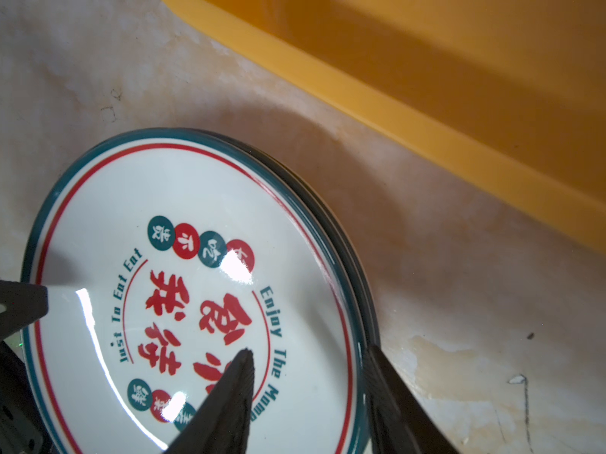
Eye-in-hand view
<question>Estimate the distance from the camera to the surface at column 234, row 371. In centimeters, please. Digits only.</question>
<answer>8.2</answer>
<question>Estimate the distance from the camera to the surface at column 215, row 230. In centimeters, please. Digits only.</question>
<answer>12.7</answer>
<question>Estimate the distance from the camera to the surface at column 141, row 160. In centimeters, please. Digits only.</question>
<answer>12.6</answer>
